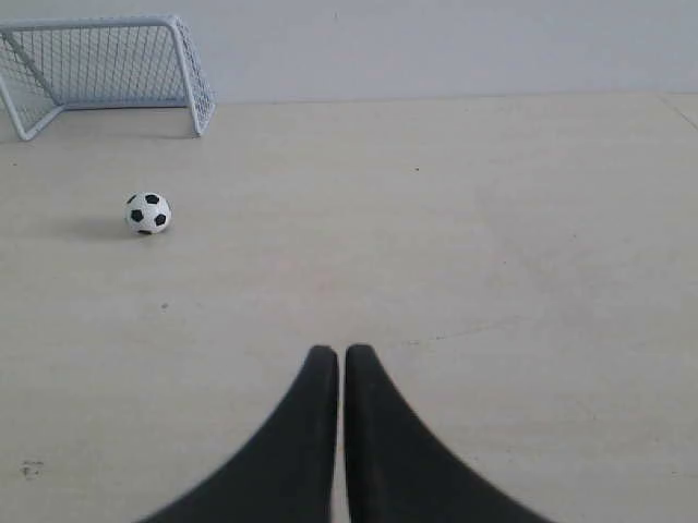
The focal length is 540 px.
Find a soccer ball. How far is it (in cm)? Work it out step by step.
Position in the image: (148, 215)
Endpoints: (148, 192), (148, 234)
Apparent size = 234 - 192 = 42 px
Physical size ≈ 3.4 cm
Distance = focal length * physical size / apparent size = 540 * 3.4 / 42 = 43.7 cm
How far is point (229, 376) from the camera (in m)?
0.332
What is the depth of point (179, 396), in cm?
32.1
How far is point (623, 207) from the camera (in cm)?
45.9
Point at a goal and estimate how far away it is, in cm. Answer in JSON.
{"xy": [61, 65], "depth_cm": 62.5}
